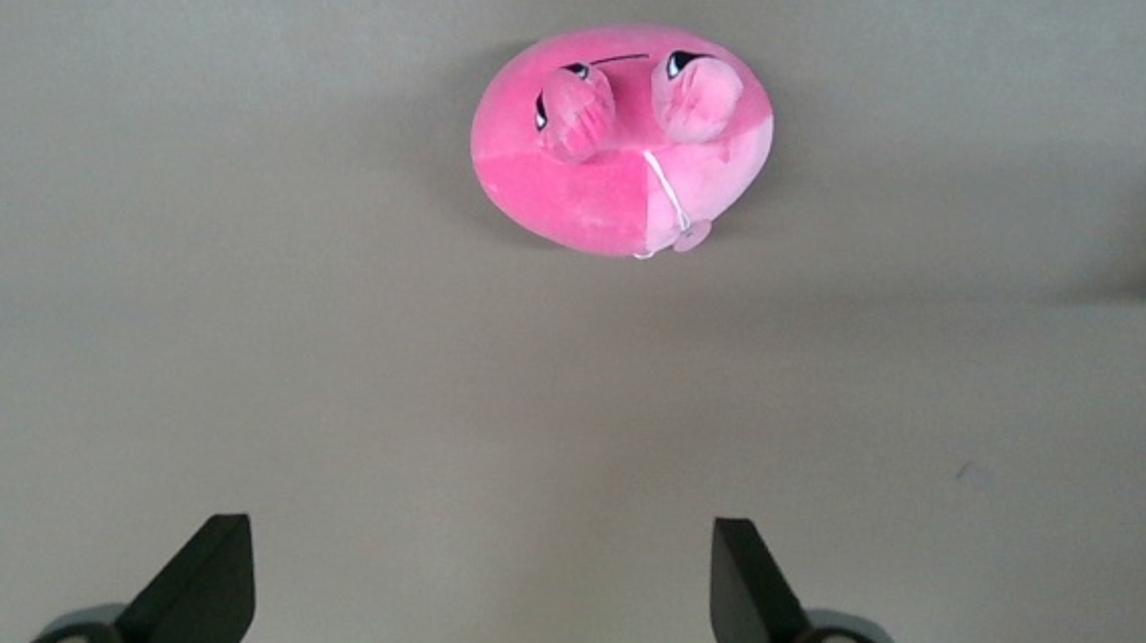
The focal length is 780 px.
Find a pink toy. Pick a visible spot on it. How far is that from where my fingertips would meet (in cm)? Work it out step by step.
Where the fingertips would meet: pixel (482, 564), depth: about 16.4 cm
Pink toy: pixel (616, 135), depth: about 43.2 cm
Ahead = object depth - fingertip depth = 43.2 - 16.4 = 26.8 cm
Right of the fingertips: about 5.7 cm
Down from the fingertips: about -13.7 cm
Distance = sqrt(ahead^2 + right^2 + down^2) = sqrt(26.8^2 + 5.7^2 + (-13.7)^2) = 30.6 cm
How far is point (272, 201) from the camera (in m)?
0.601
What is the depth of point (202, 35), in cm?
57.3
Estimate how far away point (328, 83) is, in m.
0.579
